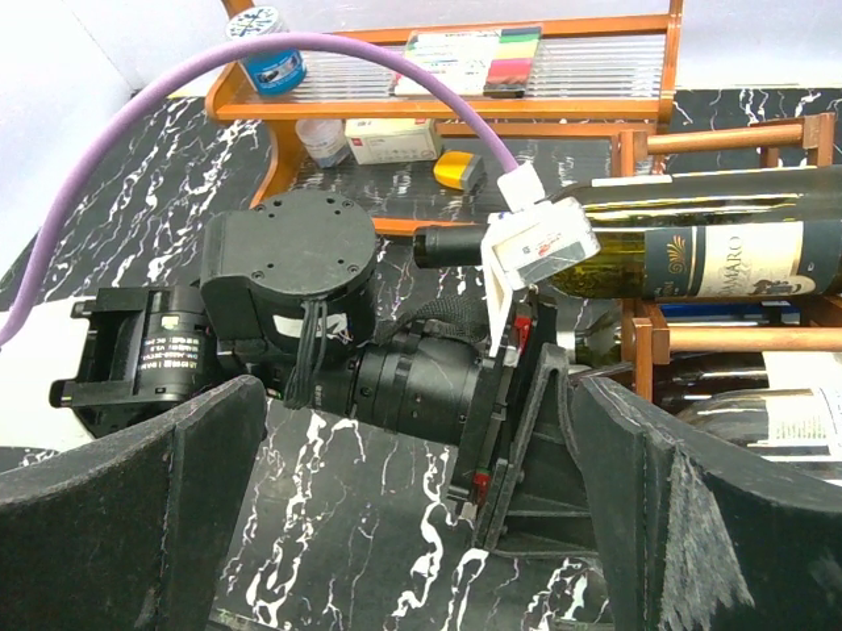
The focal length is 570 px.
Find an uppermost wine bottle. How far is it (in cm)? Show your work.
Pixel: (761, 233)
Edges: (744, 171), (750, 296)
Apparent size = √((750 − 744)² + (296 − 171)²) = 125 px
Real size ≈ 7.1 cm
Distance = focal length × real size ÷ apparent size = 570 × 7.1 ÷ 125 = 32.4 cm
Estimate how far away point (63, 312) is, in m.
0.266
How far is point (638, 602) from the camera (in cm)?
10.4
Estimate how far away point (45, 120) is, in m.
0.885
